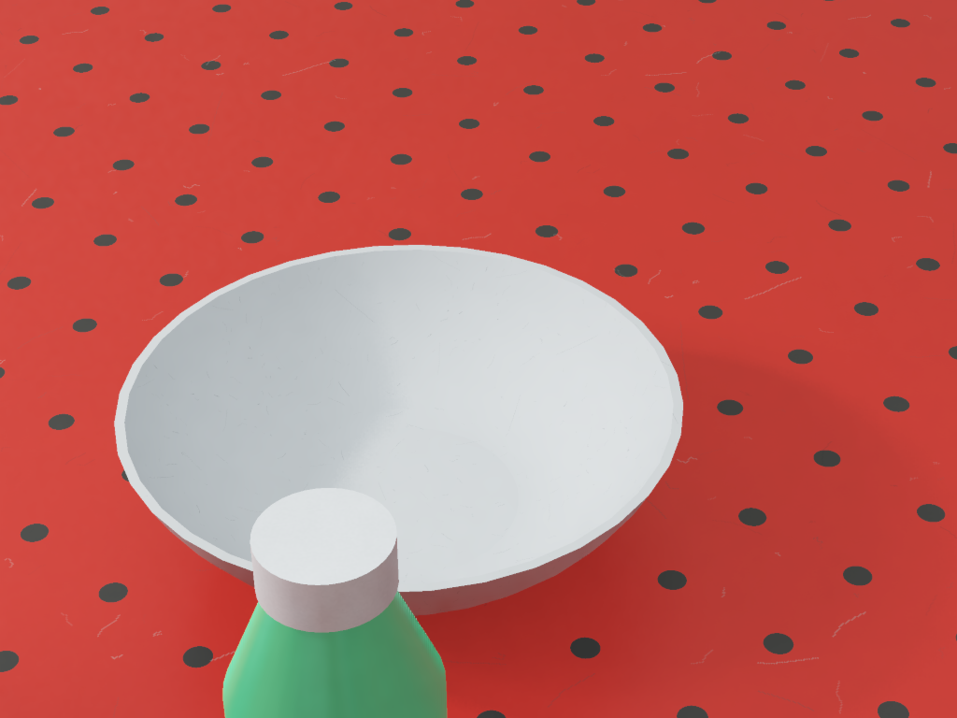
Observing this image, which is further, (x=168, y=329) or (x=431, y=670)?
(x=168, y=329)

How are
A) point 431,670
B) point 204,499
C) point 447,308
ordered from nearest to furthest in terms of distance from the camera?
1. point 431,670
2. point 204,499
3. point 447,308

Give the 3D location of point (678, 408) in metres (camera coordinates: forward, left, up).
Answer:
(0.594, -0.061, -0.015)

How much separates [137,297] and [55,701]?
203 millimetres

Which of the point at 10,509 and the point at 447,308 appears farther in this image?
the point at 447,308

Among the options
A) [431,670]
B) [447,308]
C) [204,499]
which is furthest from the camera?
[447,308]

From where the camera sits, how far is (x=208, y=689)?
56.2 centimetres

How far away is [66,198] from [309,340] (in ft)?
0.55

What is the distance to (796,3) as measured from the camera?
2.993ft

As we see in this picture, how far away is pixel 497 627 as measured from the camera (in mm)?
582

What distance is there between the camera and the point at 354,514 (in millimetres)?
408

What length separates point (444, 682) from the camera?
16.81 inches

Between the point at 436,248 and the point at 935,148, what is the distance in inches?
9.77

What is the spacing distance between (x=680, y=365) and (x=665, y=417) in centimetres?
9.1

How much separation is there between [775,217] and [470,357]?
163 millimetres

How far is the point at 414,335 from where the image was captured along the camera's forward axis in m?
0.67

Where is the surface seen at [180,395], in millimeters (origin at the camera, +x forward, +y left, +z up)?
(627, 95, -12)

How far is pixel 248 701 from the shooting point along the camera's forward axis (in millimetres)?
414

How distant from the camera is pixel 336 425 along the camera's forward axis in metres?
0.65

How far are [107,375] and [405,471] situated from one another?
12.1cm

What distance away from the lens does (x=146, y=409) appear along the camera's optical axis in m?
0.61

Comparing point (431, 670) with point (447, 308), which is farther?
point (447, 308)

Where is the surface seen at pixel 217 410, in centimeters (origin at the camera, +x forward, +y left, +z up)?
(63.6, 8.4, -1.7)
